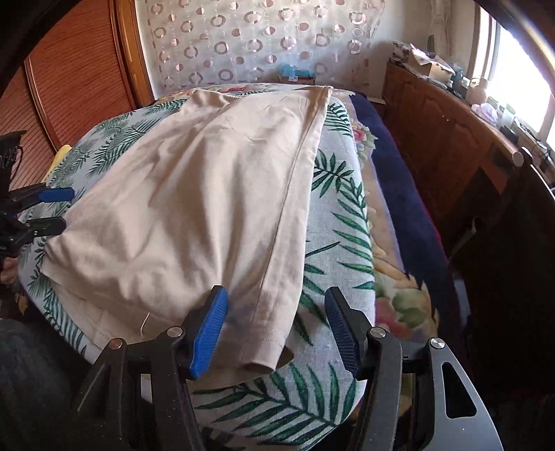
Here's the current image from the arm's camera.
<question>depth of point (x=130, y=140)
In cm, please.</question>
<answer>30.2 centimeters</answer>
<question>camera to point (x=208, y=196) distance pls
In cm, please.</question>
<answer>16.4 centimeters</answer>
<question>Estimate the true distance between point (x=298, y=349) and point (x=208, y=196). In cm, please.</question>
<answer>12.8 centimeters</answer>
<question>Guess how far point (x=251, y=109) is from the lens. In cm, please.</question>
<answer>25.0 centimeters</answer>
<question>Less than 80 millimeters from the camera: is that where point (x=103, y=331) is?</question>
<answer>no</answer>
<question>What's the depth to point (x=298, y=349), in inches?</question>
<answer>4.9 inches</answer>
